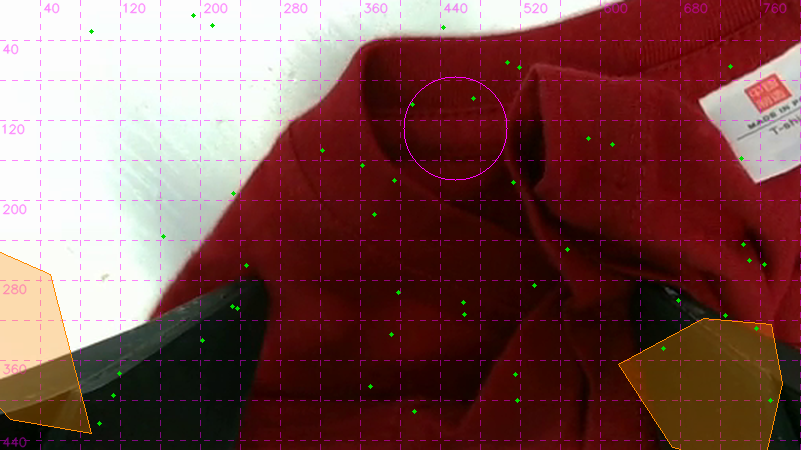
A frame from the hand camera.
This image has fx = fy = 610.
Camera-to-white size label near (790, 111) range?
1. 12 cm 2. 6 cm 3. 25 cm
1
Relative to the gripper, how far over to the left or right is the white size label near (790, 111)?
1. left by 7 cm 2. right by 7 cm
2
